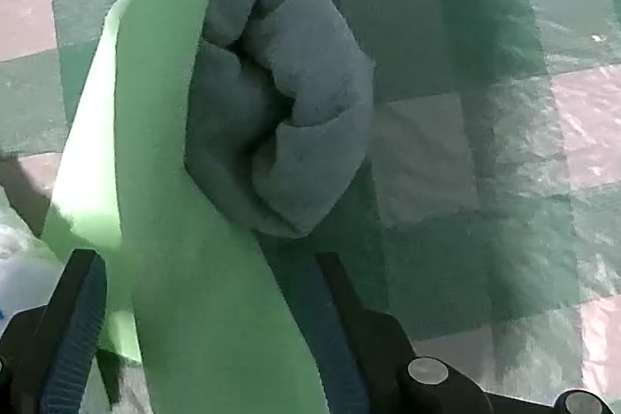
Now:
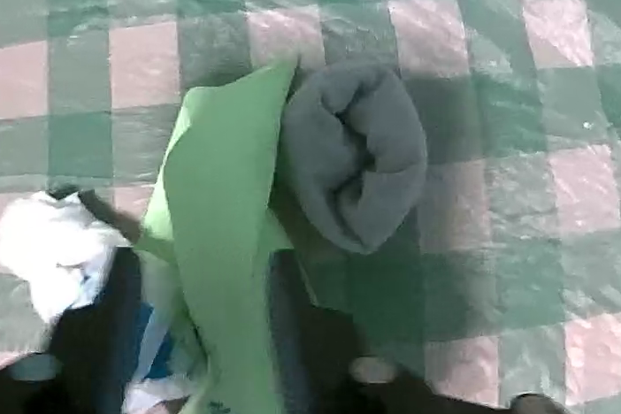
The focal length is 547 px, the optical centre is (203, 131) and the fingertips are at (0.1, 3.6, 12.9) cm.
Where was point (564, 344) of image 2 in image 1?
[580, 332]
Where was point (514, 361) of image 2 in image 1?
[514, 359]
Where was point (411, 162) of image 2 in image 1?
[343, 106]
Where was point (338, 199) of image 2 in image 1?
[250, 163]
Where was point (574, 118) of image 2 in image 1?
[580, 29]
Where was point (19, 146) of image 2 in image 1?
out of view
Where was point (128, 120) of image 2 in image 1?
out of view
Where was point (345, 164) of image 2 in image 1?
[247, 114]
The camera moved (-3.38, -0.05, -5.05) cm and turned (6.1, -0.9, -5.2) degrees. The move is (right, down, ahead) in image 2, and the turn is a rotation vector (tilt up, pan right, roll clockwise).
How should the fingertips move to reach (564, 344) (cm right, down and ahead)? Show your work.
In image 1: (580, 332)
Lens distortion: significant, but it mostly cancels in the depth
Corrected for the turn = (580, 332) rotated by (-6.1, 0.9, 5.2) degrees = (589, 440)
Shift in y = 440 - 344 = 96 px
Pixels from centre = 440 - 131 = 309 px
Depth = (focal length × move down - pixels from centre × move ahead) / shift = (547 × (-0.05) - 309 × (-5.05)) / 96 = (-27.35 - (-1560.45)) / 96 = 1533.1 / 96 = 16.0 cm
Right of the camera ≈ 13.5 cm
Down from the camera ≈ 7.9 cm
From the fingertips = (right, down, depth) - fingertips = (13.5, 7.9, 16.0) - (0.1, 3.6, 12.9) = (13.4, 4.3, 3.1) cm
Would the fingertips close on that exact spot? no
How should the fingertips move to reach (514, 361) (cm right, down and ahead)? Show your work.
In image 1: (514, 359)
Lens distortion: significant, but it mostly cancels in the depth
Corrected for the turn = (514, 359) rotated by (-6.1, 0.9, 5.2) degrees = (517, 463)
Shift in y = 463 - 361 = 102 px
Pixels from centre = 463 - 131 = 332 px
Depth = (focal length × move down - pixels from centre × move ahead) / shift = (547 × (-0.05) - 332 × (-5.05)) / 102 = (-27.35 - (-1676.6)) / 102 = 1649.25 / 102 = 16.2 cm
Right of the camera ≈ 11.3 cm
Down from the camera ≈ 8.4 cm
From the fingertips = (right, down, depth) - fingertips = (11.3, 8.4, 16.2) - (0.1, 3.6, 12.9) = (11.2, 4.8, 3.3) cm
Would the fingertips close on that exact spot? no
